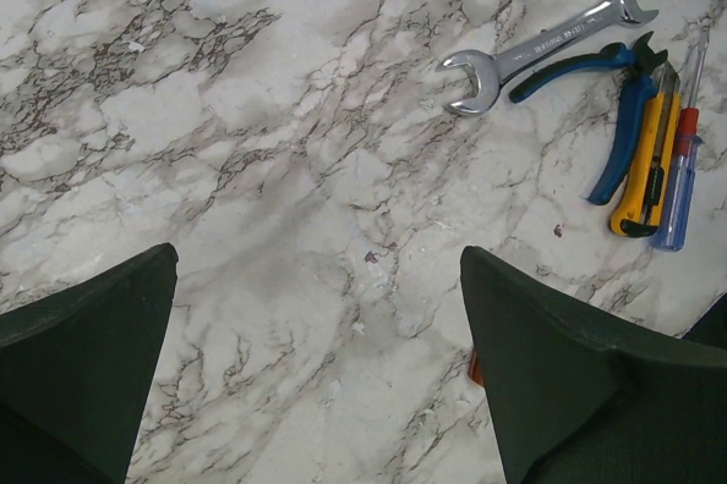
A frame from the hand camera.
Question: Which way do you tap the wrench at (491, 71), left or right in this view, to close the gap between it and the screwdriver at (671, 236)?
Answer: Right

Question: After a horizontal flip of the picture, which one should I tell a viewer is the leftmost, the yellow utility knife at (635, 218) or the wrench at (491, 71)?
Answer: The yellow utility knife

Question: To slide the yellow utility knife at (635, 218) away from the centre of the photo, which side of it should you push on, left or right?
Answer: Left

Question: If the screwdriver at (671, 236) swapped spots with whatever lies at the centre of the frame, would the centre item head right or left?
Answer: Right

